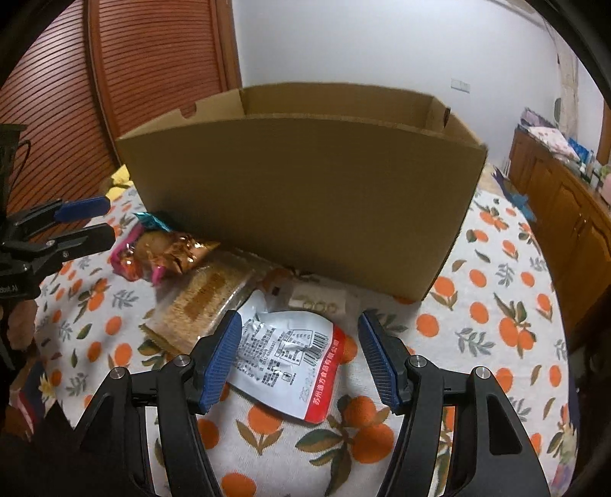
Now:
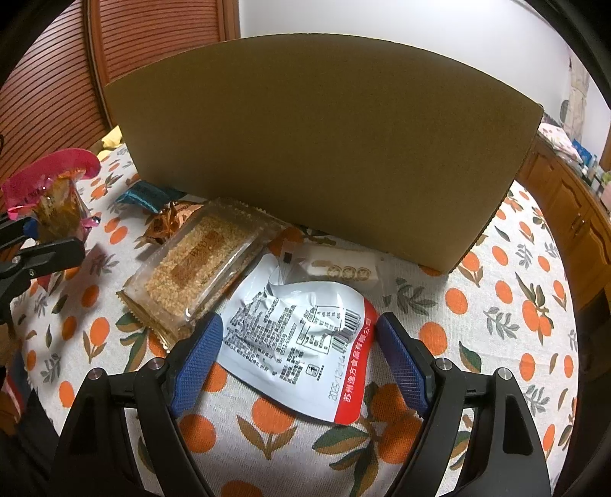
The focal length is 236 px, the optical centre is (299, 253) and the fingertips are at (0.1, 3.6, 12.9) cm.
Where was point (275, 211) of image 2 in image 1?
[265, 254]
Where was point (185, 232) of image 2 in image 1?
[192, 275]
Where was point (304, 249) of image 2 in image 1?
[289, 286]
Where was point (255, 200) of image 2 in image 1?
[250, 244]
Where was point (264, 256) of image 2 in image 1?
[254, 292]
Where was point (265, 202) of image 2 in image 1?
[257, 244]
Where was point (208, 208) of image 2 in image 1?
[210, 254]
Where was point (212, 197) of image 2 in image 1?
[215, 240]
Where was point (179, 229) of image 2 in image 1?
[188, 271]
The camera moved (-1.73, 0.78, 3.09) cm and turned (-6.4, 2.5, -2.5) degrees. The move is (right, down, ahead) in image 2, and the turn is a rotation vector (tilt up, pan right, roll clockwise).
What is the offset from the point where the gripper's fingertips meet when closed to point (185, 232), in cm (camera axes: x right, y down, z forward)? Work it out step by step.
In image 1: (192, 275)
Lens distortion: too large to triangulate
Depth by eye ≈ 13.8 cm
Right of the camera ≈ -7.3 cm
Down from the camera ≈ -1.4 cm
From the fingertips = (right, down, depth) - fingertips = (-7.3, -1.4, 13.8) - (0.1, 3.6, 12.9) = (-7.4, -5.0, 0.9) cm
Between the fingers? no
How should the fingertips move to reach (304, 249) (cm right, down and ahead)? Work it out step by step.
In image 1: (289, 286)
Lens distortion: small
Corrected for the turn = (289, 286) rotated by (6.4, -2.5, 2.5) degrees = (278, 259)
Disparity in x = 278 - 304 = -26 px
Pixels from centre = 278 - 299 = -21 px
Depth = (focal length * move right - pixels from centre * move ahead) / disparity = (236 * (-1.73) - (-21) * 3.09) / (-26) = (-408.28 - (-64.89)) / (-26) = -343.39 / (-26) = 13.2 cm
Right of the camera = (x - centre x) * depth / focal length = (304 - 299) * 13.2 / 236 = 0.3 cm
Down from the camera = (y - centre y) * depth / focal length = (249 - 253) * 13.2 / 236 = -0.2 cm
From the fingertips = (right, down, depth) - fingertips = (0.3, -0.2, 13.2) - (0.1, 3.6, 12.9) = (0.2, -3.8, 0.3) cm
Between the fingers? no
